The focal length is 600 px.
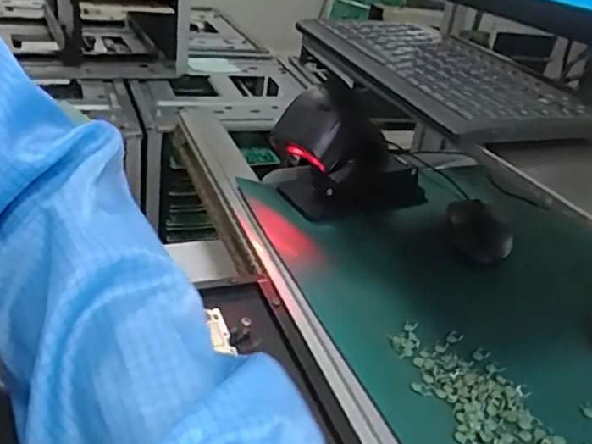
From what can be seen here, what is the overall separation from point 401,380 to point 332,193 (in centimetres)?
25.8

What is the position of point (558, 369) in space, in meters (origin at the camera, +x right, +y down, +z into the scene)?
(0.205, 0.115, 0.467)

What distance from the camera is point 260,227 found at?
1.907ft

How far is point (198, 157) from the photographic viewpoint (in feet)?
2.380

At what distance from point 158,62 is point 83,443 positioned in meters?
0.830

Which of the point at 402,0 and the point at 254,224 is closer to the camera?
the point at 254,224

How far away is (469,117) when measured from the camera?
1.342ft

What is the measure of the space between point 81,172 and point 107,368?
3.73 inches

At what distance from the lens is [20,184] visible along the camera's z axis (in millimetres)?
280

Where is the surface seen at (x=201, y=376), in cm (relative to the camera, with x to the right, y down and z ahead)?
(-3.7, 6.1, 23.9)

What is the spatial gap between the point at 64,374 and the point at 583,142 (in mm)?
363

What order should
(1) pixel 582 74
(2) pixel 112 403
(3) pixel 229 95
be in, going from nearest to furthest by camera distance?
(2) pixel 112 403 → (1) pixel 582 74 → (3) pixel 229 95

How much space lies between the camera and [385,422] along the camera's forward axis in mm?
397

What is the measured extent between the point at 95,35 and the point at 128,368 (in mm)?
1077

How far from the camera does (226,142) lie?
29.33 inches

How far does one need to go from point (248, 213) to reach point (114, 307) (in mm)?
349

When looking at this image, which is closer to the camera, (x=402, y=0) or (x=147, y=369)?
(x=147, y=369)

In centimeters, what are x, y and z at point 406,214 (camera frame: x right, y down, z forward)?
(11.9, -0.8, 64.8)

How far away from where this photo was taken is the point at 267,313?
48.2 cm

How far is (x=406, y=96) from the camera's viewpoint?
17.23 inches

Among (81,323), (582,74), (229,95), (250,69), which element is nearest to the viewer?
(81,323)

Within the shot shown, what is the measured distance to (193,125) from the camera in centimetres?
78.6

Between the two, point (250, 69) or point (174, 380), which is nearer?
point (174, 380)
